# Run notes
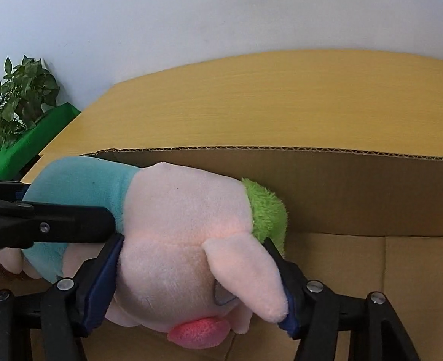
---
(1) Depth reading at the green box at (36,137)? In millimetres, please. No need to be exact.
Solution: About 699mm.
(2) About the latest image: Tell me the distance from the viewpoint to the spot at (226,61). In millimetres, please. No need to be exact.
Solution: Around 497mm.
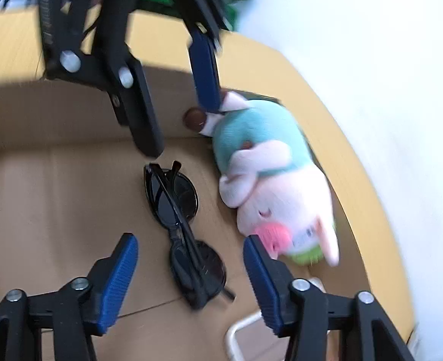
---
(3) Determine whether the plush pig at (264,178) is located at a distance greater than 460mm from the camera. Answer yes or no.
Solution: no
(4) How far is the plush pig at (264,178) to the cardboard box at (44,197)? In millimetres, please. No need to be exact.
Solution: Around 225mm, point to point.
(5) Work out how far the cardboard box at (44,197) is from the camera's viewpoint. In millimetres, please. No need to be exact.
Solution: 179mm, roughly.
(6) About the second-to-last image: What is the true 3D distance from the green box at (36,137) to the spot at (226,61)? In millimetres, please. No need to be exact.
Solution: About 779mm.
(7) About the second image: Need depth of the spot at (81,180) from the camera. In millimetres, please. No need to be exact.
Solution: 209mm from the camera.
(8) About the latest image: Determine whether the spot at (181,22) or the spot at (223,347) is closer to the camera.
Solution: Looks like the spot at (223,347).
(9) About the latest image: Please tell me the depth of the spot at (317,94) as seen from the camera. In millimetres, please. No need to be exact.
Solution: Its depth is about 802mm.
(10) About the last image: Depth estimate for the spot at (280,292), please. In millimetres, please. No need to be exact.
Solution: The depth is 80mm.
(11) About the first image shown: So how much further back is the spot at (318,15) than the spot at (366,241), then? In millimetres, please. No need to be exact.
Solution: Around 263mm, I think.
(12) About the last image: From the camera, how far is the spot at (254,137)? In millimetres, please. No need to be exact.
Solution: 246mm or so.
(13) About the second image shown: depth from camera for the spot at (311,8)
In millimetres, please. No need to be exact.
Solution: Approximately 704mm.
